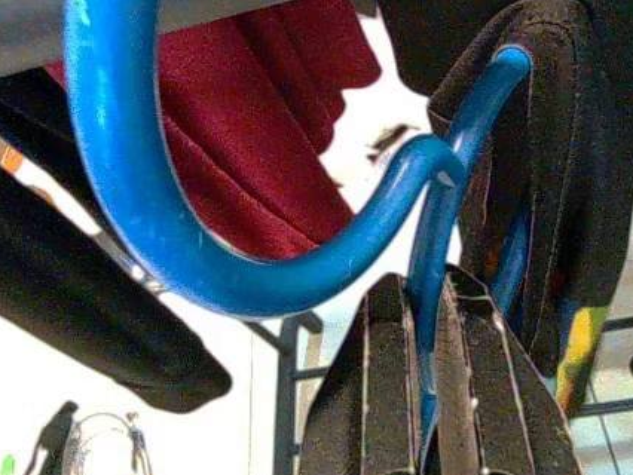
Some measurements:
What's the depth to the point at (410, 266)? 9.3 cm
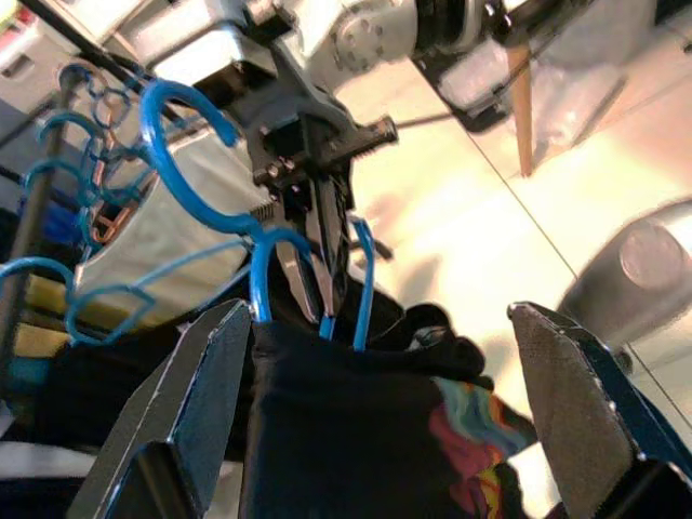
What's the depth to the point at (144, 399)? 7.3 cm
